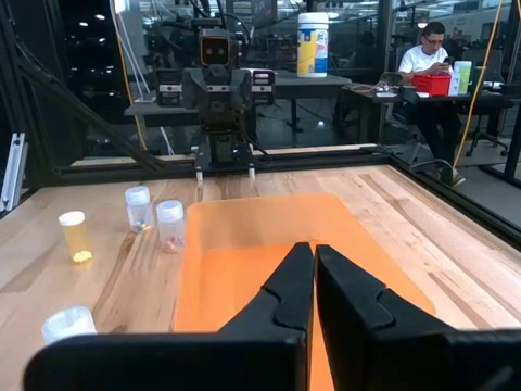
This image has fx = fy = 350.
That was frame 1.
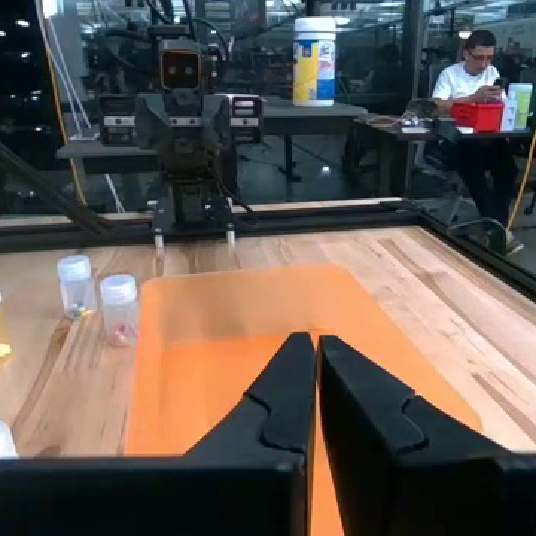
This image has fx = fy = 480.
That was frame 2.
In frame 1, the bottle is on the left.
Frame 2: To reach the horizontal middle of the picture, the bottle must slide right.
